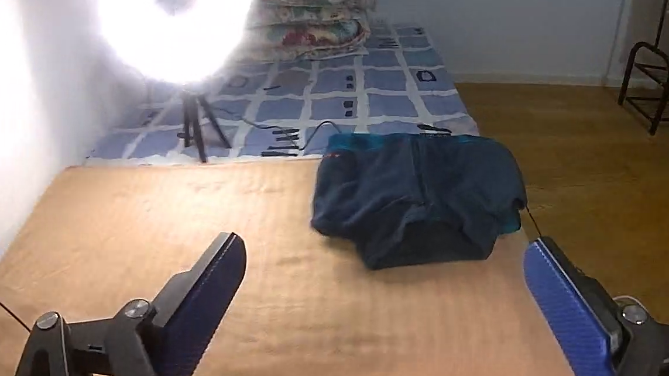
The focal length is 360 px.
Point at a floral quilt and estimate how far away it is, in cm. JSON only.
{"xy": [315, 7], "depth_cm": 113.1}
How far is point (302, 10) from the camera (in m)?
1.134
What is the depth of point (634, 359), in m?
0.056
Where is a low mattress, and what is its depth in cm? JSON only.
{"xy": [368, 89], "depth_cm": 100.1}
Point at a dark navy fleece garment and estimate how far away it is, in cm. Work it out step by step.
Pixel: (419, 197)
Opposite edges: (312, 202), (527, 199)
Apparent size = √((527 - 312)² + (202 - 199)²) = 215 px
True size ≈ 31.5 cm
Depth = focal length · true size / apparent size = 360 · 31.5 / 215 = 52.7 cm
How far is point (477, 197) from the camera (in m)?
0.501
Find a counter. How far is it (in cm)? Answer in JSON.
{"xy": [321, 341], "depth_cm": 38.0}
